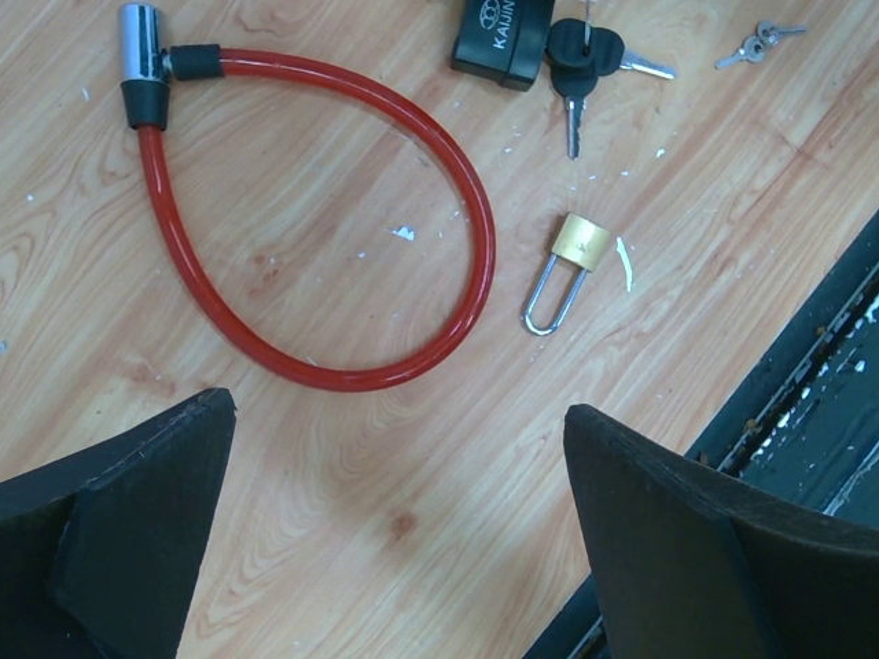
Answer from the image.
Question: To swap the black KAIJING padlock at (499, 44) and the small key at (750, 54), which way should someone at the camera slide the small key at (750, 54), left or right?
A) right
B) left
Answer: B) left

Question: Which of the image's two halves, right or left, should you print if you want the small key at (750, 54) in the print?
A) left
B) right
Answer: B) right

